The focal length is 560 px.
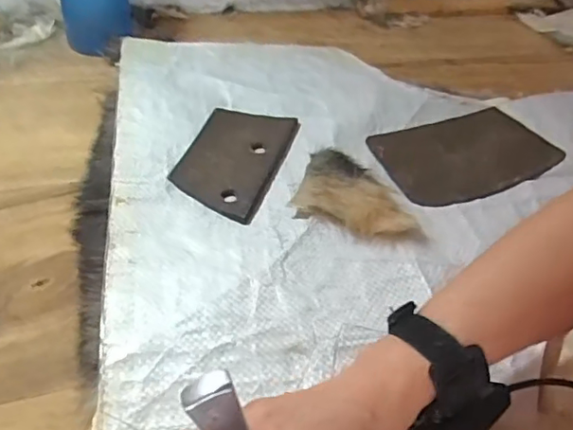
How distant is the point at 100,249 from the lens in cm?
47.0

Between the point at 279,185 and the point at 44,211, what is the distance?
21.7cm

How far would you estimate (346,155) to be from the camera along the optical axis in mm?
573

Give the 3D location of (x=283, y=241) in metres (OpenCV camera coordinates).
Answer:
(-0.002, 0.023, 0.497)

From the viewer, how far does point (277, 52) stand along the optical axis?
29.05 inches

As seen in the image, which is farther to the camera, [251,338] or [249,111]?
[249,111]

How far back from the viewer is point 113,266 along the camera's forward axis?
0.458m

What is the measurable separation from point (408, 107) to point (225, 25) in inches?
12.17

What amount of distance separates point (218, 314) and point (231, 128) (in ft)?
0.822

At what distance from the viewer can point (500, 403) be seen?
37.4 cm

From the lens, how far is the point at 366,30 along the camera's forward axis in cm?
83.1

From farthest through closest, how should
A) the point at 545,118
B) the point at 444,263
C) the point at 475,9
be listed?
the point at 475,9
the point at 545,118
the point at 444,263

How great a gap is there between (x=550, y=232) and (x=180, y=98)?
0.428m

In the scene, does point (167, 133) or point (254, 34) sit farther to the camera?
point (254, 34)

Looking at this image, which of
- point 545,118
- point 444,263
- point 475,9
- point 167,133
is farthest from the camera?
point 475,9

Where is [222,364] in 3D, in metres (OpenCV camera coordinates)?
(-0.046, 0.107, 0.405)

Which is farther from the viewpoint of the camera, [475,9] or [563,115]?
[475,9]

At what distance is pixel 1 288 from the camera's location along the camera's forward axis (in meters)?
0.454

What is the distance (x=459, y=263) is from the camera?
1.584 ft

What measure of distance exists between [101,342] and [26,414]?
6.4 centimetres

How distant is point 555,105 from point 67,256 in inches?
23.08

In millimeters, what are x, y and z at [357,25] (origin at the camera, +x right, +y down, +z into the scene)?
(107, -284, 838)

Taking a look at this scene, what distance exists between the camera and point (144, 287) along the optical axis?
0.445 metres
